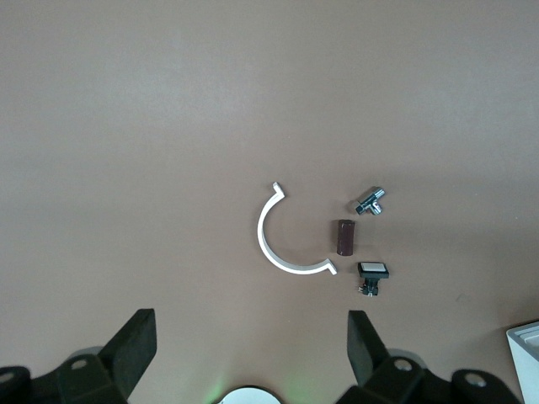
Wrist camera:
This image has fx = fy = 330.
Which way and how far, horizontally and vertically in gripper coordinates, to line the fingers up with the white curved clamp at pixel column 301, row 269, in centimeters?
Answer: The in-plane displacement from the gripper axis to the white curved clamp at pixel column 301, row 269 amounts to 6.4 centimeters right and 9.5 centimeters down.
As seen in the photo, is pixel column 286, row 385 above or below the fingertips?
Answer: Pixel column 286, row 385 appears below the fingertips in the photo.
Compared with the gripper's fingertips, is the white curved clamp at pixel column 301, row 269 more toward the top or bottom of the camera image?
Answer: The white curved clamp at pixel column 301, row 269 is nearer the top of the camera image than the gripper's fingertips.
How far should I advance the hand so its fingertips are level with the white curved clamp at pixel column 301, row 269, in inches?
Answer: For the fingertips to be even with the white curved clamp at pixel column 301, row 269, the arm must advance 17.1 inches.
